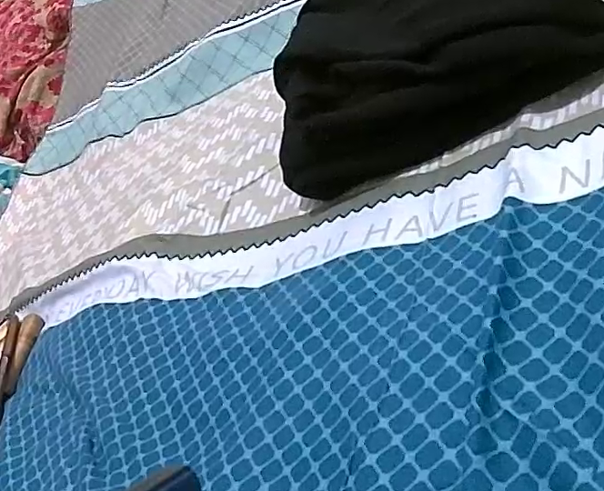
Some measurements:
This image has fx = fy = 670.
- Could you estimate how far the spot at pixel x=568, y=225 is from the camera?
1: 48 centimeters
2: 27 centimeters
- 2
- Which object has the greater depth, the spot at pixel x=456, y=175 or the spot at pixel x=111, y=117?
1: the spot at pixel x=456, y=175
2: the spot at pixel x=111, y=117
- 2
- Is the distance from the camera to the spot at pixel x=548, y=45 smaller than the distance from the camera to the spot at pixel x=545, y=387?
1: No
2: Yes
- 1
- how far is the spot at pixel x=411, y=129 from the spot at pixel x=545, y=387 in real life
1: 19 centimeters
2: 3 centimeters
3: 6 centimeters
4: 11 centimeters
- 1
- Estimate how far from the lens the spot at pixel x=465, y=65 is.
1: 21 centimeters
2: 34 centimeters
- 2
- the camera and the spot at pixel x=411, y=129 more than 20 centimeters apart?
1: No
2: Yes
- 2
